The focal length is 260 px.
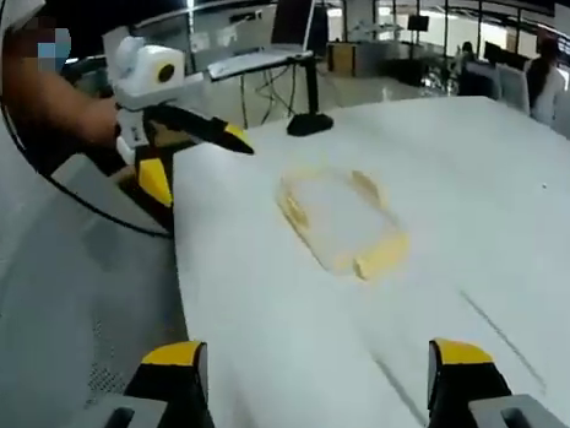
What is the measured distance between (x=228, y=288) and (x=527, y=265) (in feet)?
1.105

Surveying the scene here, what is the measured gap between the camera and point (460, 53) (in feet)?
10.232

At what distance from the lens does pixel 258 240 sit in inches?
11.48

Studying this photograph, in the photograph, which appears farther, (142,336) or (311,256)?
(311,256)

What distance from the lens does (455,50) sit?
11.131ft

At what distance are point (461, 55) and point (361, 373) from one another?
5095 millimetres

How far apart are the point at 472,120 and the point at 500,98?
163.5cm

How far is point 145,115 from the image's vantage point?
25.4 cm

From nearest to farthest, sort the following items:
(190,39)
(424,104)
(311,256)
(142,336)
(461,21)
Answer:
(142,336), (311,256), (424,104), (461,21), (190,39)

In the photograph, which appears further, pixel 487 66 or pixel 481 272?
pixel 487 66

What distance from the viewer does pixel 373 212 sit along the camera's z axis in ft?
0.991

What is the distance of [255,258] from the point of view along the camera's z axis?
10.72 inches

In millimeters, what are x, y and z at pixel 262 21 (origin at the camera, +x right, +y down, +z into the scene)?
(-566, -3857, 4158)

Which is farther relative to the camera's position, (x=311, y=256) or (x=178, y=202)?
(x=178, y=202)

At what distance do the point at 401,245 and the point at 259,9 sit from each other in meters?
5.615

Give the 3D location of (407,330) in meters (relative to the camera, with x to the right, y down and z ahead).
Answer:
(0.100, 0.098, 0.184)

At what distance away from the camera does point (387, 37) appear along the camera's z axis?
3965mm

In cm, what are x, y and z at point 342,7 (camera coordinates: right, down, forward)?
(103.8, -431.9, 405.0)

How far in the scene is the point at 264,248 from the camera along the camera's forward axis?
28.1 centimetres

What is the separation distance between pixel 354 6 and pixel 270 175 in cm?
575.8

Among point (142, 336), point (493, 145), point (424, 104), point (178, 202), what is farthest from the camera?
point (424, 104)

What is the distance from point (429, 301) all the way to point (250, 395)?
17.4 centimetres

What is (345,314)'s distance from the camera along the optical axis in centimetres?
20.7
